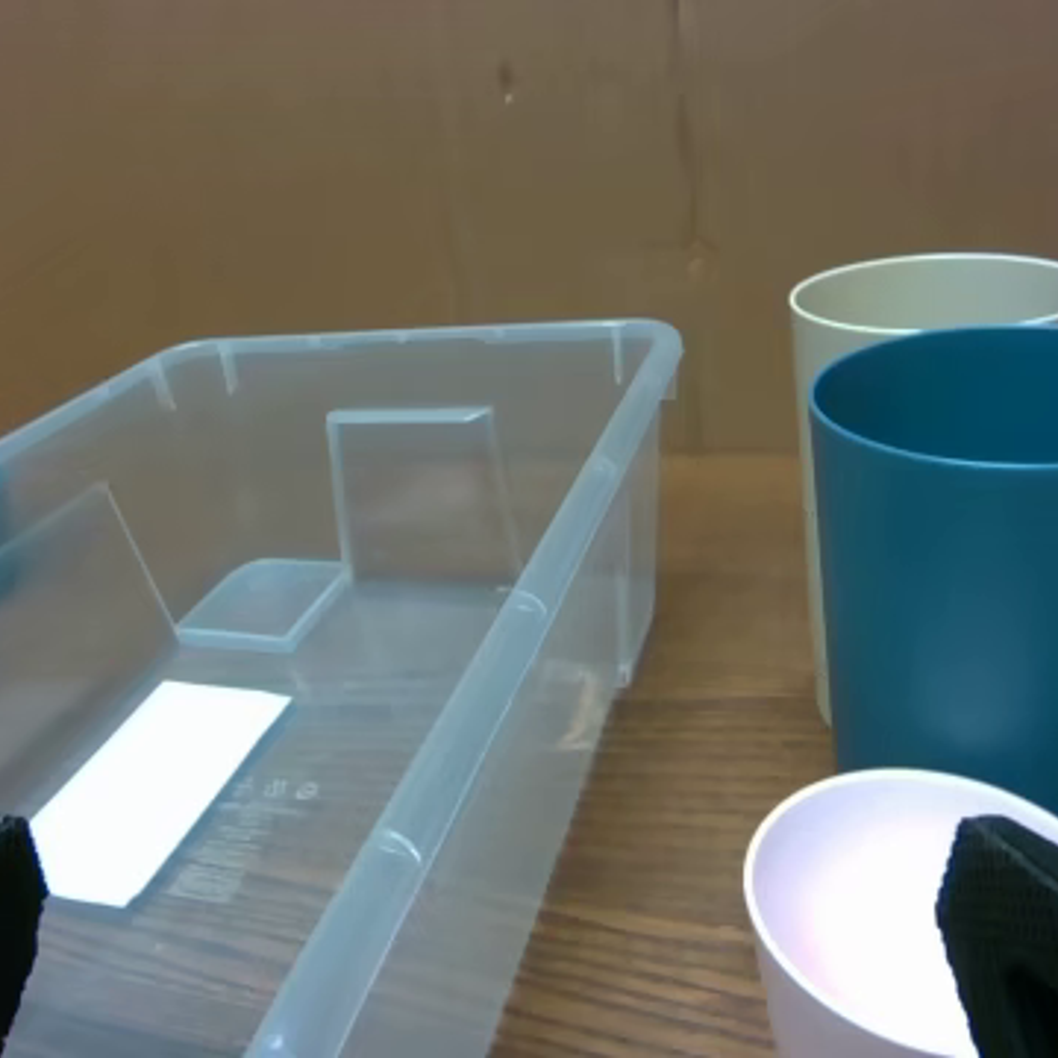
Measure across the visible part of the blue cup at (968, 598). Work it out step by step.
Real span ≈ 12.2 cm
Endpoints: (920, 766), (1046, 328)
Span in pixels = √((1046 - 920)² + (766 - 328)²) = 456 px
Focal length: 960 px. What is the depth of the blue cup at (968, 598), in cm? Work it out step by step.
Depth = focal length × real span / span in pixels = 960 × 12.2 / 456 = 25.7 cm
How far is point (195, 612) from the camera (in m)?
0.503
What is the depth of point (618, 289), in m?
0.590
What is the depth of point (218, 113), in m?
0.610
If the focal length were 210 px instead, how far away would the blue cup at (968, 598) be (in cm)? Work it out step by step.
Depth = focal length × real span / span in pixels = 210 × 12.2 / 456 = 5.6 cm
